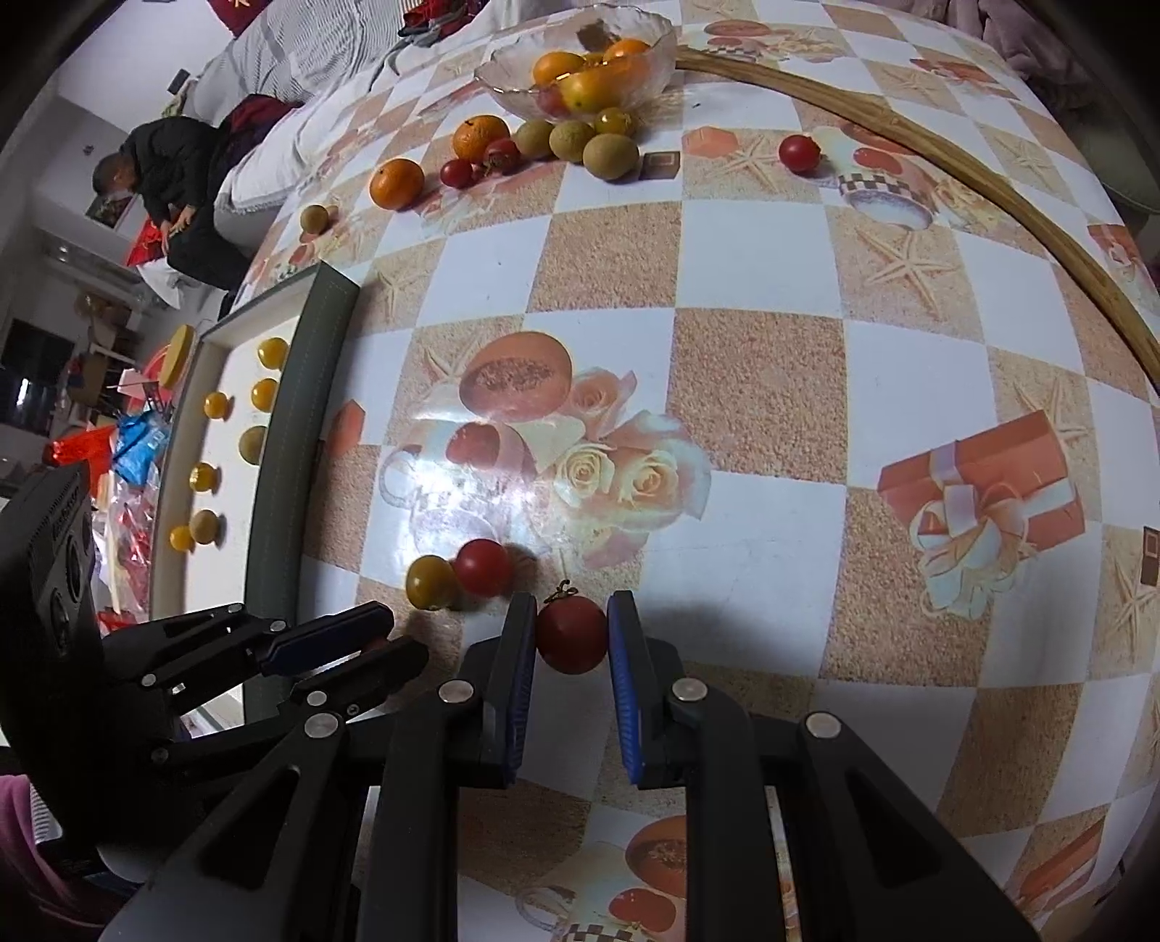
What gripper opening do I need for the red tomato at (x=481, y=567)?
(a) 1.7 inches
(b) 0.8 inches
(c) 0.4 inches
b
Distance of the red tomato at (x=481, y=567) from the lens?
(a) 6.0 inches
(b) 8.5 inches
a
